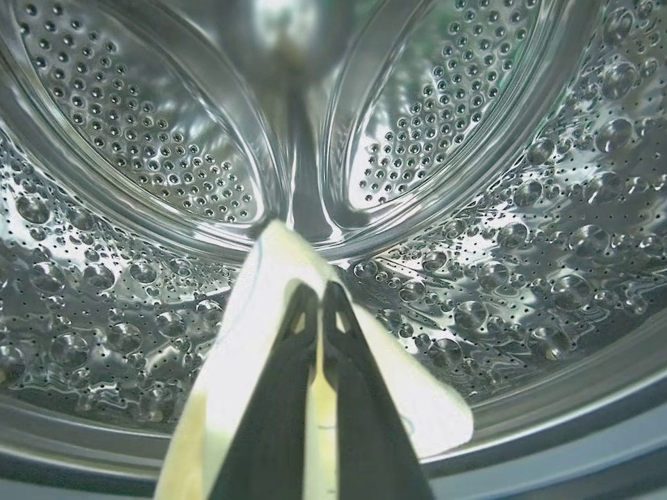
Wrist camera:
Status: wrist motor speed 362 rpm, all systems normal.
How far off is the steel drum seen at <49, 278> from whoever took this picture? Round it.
25cm
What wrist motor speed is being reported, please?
The reported wrist motor speed is 362 rpm.
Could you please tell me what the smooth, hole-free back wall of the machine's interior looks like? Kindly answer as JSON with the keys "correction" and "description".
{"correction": "The back wall is not free of holes.", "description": "It is shiny metal with panels of many small round holes."}
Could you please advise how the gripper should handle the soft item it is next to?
Pinch the fabric firmly between the fingers and lift it slowly so it doesn't slip or snag.
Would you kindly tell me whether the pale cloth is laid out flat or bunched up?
The pale cloth is bunched up into a peak around the gripper's fingers rather than laid out flat.
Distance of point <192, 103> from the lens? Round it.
31cm
